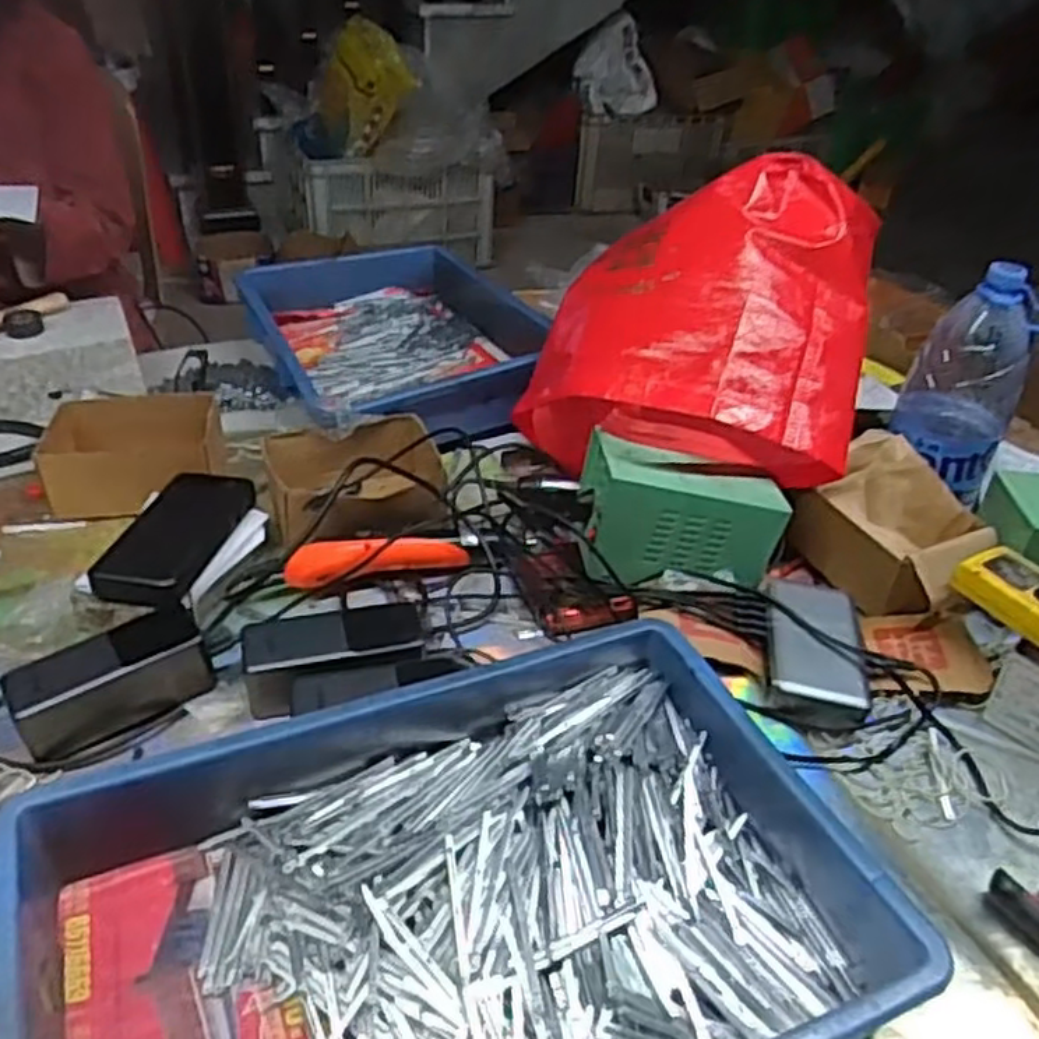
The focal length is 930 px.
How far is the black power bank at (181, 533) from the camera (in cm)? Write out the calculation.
Endpoints: (232, 476), (116, 603)
Real span ≈ 14.2 cm
Apparent span = √((232 − 116)² + (603 − 476)²) = 172 px
Distance from the camera = focal length × real span / apparent span = 930 × 14.2 / 172 = 76.8 cm
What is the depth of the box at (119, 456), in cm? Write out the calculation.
Endpoints: (36, 469), (225, 445)
Real span ≈ 18.6 cm
Apparent span = √((225 − 36)² + (469 − 445)²) = 191 px
Distance from the camera = focal length × real span / apparent span = 930 × 18.6 / 191 = 90.6 cm
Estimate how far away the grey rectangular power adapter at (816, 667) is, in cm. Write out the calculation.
Endpoints: (814, 585), (822, 730)
Real span ≈ 11.4 cm
Apparent span = √((822 − 814)² + (730 − 585)²) = 145 px
Distance from the camera = focal length × real span / apparent span = 930 × 11.4 / 145 = 73.1 cm
